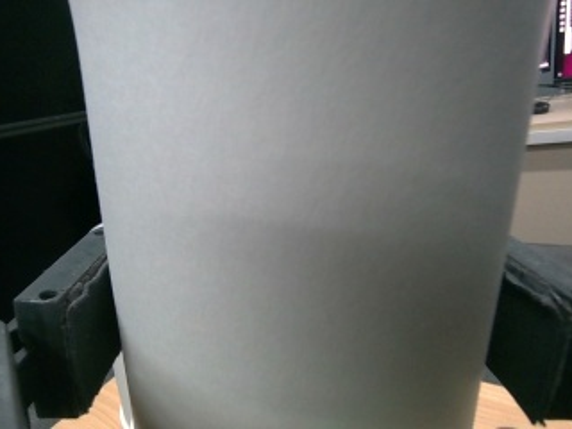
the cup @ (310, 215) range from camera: 2.0 inches
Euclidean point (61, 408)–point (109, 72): 2.4 inches
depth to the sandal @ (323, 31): Not in view
